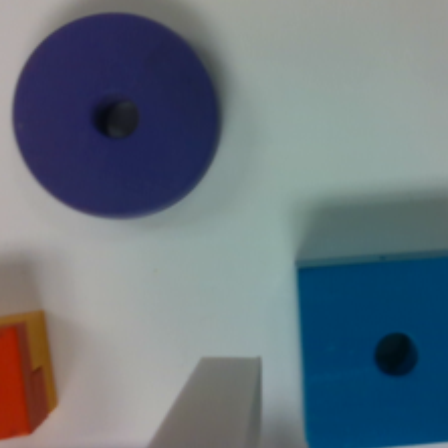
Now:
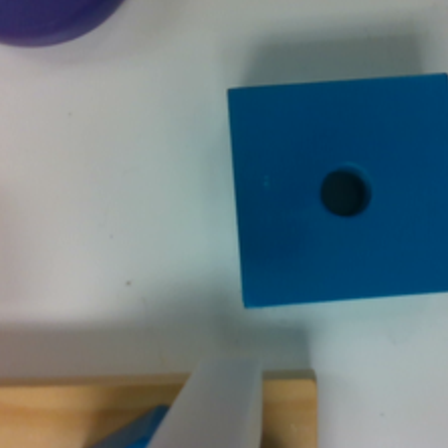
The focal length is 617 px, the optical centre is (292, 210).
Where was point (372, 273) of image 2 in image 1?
[419, 424]
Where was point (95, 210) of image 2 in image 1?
[176, 352]
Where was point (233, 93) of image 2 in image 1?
[303, 272]
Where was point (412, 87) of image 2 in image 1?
out of view
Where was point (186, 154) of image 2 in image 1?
[253, 302]
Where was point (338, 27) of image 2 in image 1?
[384, 191]
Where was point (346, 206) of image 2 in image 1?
[392, 351]
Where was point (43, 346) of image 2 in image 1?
out of view
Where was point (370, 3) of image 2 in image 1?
[412, 170]
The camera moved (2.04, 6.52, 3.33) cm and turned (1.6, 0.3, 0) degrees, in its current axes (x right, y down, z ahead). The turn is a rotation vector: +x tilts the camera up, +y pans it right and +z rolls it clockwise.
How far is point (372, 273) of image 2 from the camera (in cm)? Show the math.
Match in image 1: (419, 424)
Lens distortion: small
Corrected for the turn = (419, 424) rotated by (-1.6, -0.3, 0) degrees = (417, 443)
Disparity in y = 443 - 273 = 170 px
Pixels from centre = 443 - 210 = 233 px
Depth = (focal length · move down - pixels from centre · move ahead) / disparity = (617 · 6.52 - 233 · 3.33) / 170 = (4022.84 - 775.89) / 170 = 3246.95 / 170 = 19.1 cm
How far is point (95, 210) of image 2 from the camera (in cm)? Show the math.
Match in image 1: (176, 352)
Lens distortion: small
Corrected for the turn = (176, 352) rotated by (-1.6, -0.3, 0) degrees = (172, 370)
Disparity in y = 370 - 210 = 160 px
Pixels from centre = 370 - 210 = 160 px
Depth = (focal length · move down - pixels from centre · move ahead) / disparity = (617 · 6.52 - 160 · 3.33) / 160 = (4022.84 - 532.8) / 160 = 3490.04 / 160 = 21.8 cm
